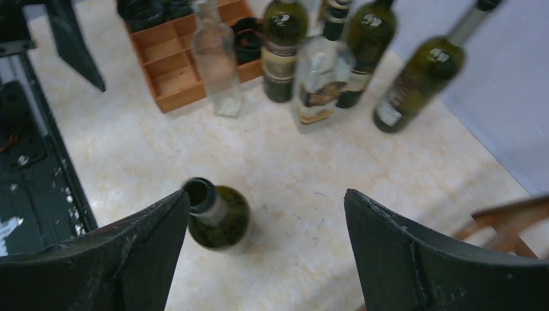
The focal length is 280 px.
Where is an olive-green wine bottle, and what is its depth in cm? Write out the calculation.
Position in the image: (431, 69)
Opposite edges: (419, 46), (454, 76)
Size in pixels = √((454 − 419)² + (76 − 46)²) = 46 px
Physical size ≈ 6.5 cm
Depth = focal length × physical size ÷ size in pixels = 280 × 6.5 ÷ 46 = 39.6 cm
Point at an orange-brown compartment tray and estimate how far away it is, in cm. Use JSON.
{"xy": [160, 43], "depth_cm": 61.2}
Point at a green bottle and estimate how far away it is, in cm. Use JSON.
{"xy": [372, 23], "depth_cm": 39.8}
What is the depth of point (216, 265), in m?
0.465
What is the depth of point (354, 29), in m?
0.418
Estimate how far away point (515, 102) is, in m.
0.490
